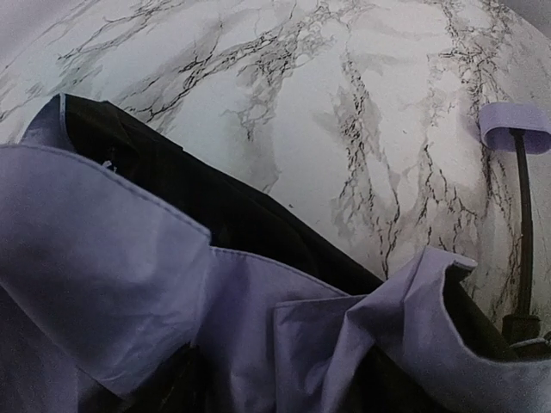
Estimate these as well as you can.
Between the point at [364, 391] and the point at [58, 56], the one lying at greater depth is the point at [58, 56].
The point at [364, 391] lies at a distance from the point at [58, 56] of about 11.6 inches.
The point at [490, 15] is farther from the camera than the point at [435, 148] by 3.7 inches.
From where the picture was taken, the point at [436, 95] is about 6.8 inches away.
Of the two, the point at [304, 96] and the point at [162, 142], the one nearest the camera is the point at [162, 142].
